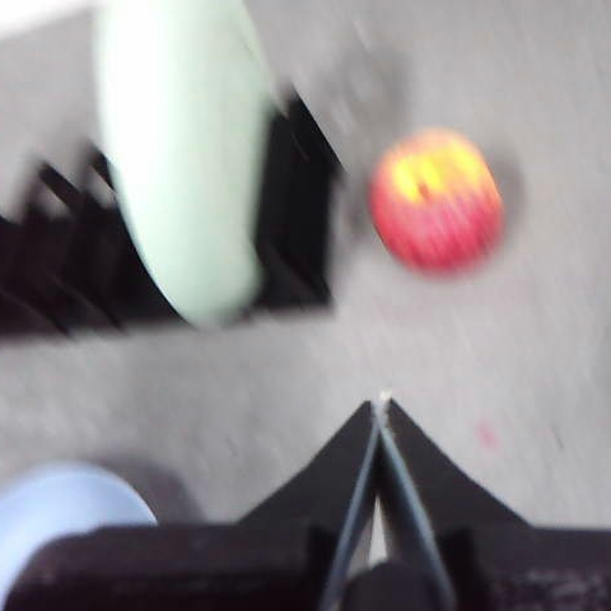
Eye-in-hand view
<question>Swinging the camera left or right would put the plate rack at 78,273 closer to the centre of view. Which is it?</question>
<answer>left</answer>
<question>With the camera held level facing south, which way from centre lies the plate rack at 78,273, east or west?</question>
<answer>east</answer>
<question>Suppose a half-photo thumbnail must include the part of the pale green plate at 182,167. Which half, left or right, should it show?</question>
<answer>left</answer>
